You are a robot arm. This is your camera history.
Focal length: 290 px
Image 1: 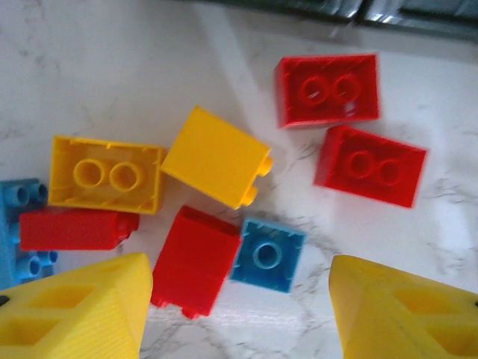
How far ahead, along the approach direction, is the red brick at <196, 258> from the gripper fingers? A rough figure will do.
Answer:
Looks like 1 in.
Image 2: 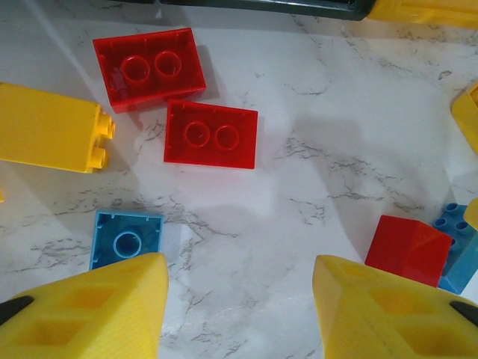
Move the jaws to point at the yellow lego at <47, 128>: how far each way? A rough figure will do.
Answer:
Move the gripper 3 in to the left and 1 in up.
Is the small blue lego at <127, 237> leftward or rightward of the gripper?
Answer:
The answer is left.
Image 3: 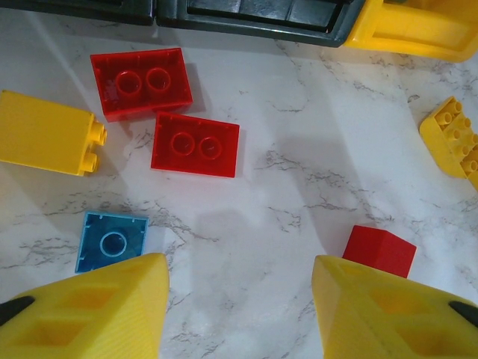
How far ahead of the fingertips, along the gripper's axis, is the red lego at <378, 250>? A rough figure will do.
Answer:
About 3 in, forward only.
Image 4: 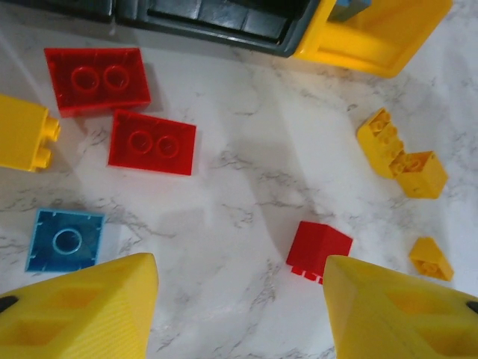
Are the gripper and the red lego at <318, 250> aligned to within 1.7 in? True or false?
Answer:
False
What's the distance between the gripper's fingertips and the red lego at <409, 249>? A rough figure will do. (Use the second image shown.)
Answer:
5 in from the fingertips.
